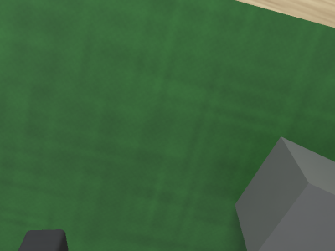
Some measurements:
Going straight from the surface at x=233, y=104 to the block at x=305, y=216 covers five centimetres.
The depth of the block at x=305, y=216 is fifteen centimetres.
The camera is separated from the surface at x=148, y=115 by eighteen centimetres.
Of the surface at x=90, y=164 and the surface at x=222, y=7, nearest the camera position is the surface at x=222, y=7.
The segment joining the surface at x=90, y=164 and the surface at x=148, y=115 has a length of three centimetres.
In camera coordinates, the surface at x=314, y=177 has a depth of fifteen centimetres.
